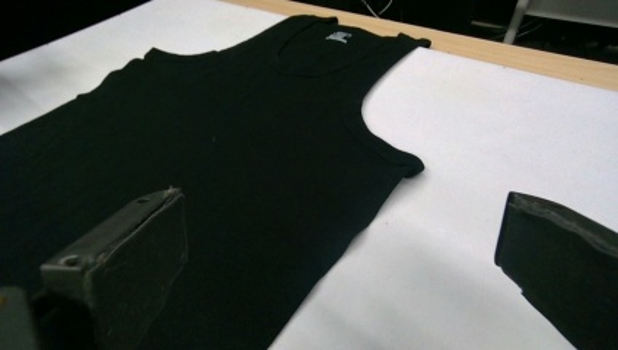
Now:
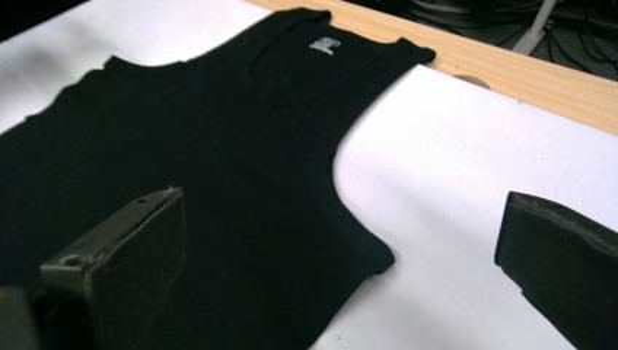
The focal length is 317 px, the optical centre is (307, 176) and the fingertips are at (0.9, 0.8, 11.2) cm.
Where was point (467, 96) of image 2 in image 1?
[461, 65]
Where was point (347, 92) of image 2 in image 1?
[364, 65]
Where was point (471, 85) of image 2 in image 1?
[463, 58]
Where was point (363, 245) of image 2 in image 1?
[396, 157]
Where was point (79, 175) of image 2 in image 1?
[134, 132]
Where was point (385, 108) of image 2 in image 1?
[398, 75]
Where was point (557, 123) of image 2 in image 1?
[535, 78]
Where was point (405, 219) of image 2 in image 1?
[427, 141]
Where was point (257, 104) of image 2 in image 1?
[288, 76]
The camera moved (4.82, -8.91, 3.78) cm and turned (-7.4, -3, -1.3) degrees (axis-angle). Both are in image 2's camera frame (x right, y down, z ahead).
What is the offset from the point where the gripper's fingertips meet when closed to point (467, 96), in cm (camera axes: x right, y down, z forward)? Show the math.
Match in image 1: (461, 65)
Lens distortion: small
With the camera's turn undone = (461, 65) rotated by (7.4, 3, 1.3) degrees = (495, 17)
Disparity in y = 17 - 96 = -79 px
Pixels from centre = 17 - 176 = -159 px
Depth = (focal length · move down - pixels from centre · move ahead) / disparity = (317 · (-8.91) - (-159) · 3.78) / (-79) = (-2824.47 - (-601.02)) / (-79) = -2223.45 / (-79) = 28.1 cm
Right of the camera = (x - centre x) · depth / focal length = (467 - 307) · 28.1 / 317 = 14.2 cm
Down from the camera = (y - centre y) · depth / focal length = (96 - 176) · 28.1 / 317 = -7.1 cm
Offset = (right, down, depth) - fingertips = (14.2, -7.1, 28.1) - (0.9, 0.8, 11.2) = (13.3, -7.9, 16.9) cm
Between the fingers? no
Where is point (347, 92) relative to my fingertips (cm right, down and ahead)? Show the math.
Match in image 1: (364, 65)
Lens distortion: small
With the camera's turn undone = (364, 65) rotated by (7.4, 3, 1.3) degrees = (388, 17)
Disparity in y = 17 - 92 = -75 px
Pixels from centre = 17 - 176 = -159 px
Depth = (focal length · move down - pixels from centre · move ahead) / disparity = (317 · (-8.91) - (-159) · 3.78) / (-75) = (-2824.47 - (-601.02)) / (-75) = -2223.45 / (-75) = 29.6 cm
Right of the camera = (x - centre x) · depth / focal length = (347 - 307) · 29.6 / 317 = 3.7 cm
Down from the camera = (y - centre y) · depth / focal length = (92 - 176) · 29.6 / 317 = -7.8 cm
Offset = (right, down, depth) - fingertips = (3.7, -7.8, 29.6) - (0.9, 0.8, 11.2) = (2.8, -8.6, 18.4) cm
Between the fingers? no
